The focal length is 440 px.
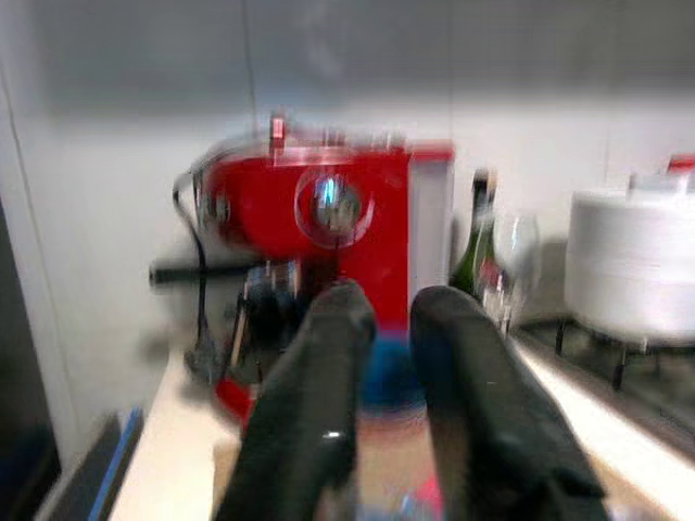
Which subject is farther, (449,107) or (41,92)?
(449,107)

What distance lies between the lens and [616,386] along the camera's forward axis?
482 millimetres

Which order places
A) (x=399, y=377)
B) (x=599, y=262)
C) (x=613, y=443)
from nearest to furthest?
(x=399, y=377), (x=613, y=443), (x=599, y=262)

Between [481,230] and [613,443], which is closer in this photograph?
[613,443]

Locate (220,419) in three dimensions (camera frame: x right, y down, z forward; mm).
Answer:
(-133, 163, 454)

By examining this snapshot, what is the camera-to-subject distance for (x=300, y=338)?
0.074 metres

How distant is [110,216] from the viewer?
55.3 centimetres

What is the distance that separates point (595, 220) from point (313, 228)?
360mm

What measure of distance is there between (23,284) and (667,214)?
757 mm

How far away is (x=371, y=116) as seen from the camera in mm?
617

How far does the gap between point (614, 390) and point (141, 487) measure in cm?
47.5

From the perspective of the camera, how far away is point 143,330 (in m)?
0.594

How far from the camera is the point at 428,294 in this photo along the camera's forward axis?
0.305 ft

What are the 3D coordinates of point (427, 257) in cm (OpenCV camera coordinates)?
(7.8, -0.4, 44.8)

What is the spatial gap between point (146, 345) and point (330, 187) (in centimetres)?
37.5

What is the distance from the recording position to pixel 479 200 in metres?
0.589

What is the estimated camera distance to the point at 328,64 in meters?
0.588

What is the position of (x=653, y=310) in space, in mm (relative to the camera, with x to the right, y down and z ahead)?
(347, 57, 505)

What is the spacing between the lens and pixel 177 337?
1.981ft

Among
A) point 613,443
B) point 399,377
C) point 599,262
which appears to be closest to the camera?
point 399,377

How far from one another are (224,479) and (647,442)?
1.272 feet

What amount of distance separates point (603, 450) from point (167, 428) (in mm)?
418

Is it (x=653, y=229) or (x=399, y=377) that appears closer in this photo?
(x=399, y=377)
